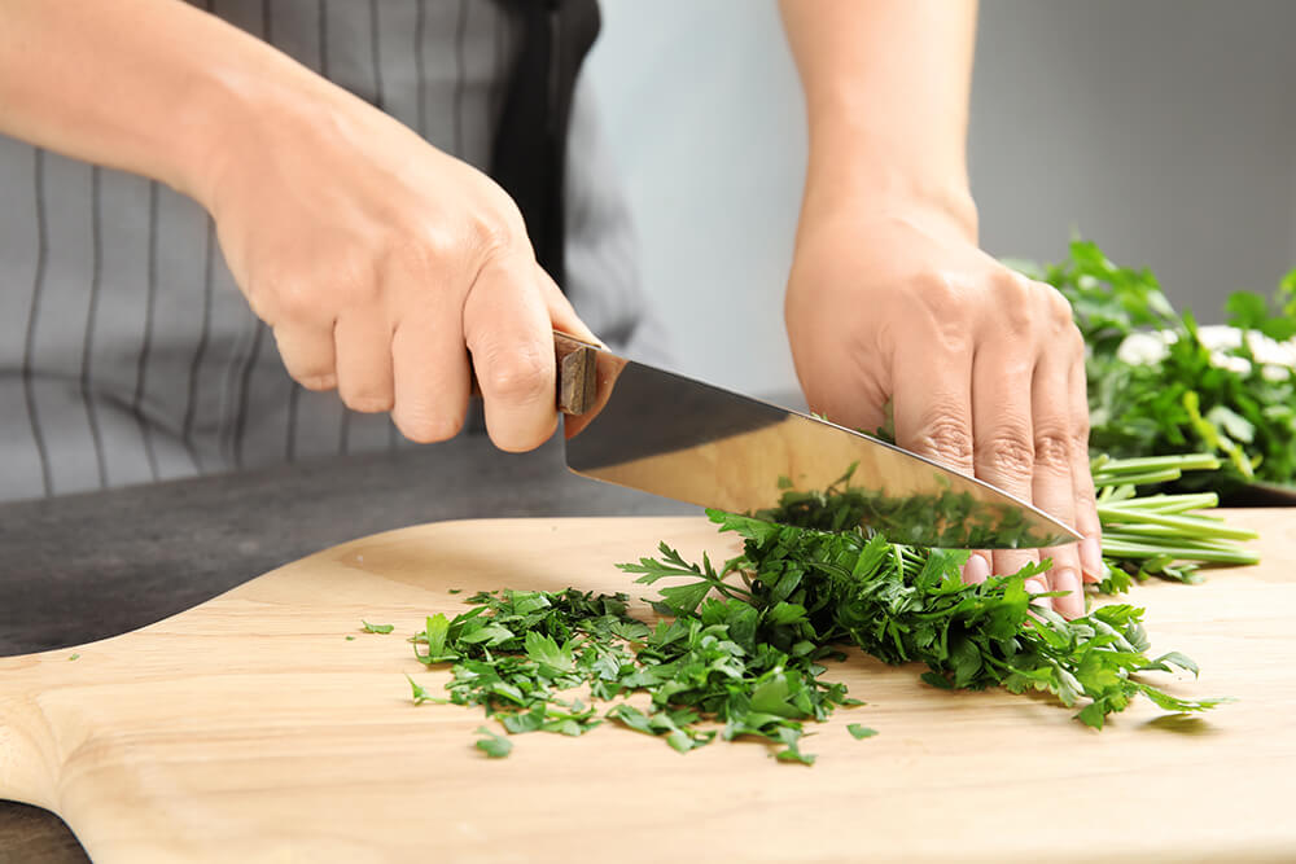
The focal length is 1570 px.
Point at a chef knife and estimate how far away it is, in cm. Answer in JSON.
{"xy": [771, 457], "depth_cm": 55.1}
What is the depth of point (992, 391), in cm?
58.8
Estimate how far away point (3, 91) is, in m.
0.58
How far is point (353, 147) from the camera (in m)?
0.57
